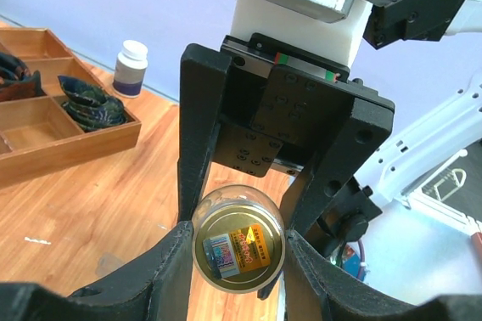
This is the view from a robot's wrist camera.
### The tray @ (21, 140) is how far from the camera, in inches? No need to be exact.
17 in.

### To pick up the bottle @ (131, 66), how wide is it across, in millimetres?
48 mm.

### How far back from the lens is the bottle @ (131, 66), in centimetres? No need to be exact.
56 cm.

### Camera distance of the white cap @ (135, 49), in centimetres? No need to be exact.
55 cm.

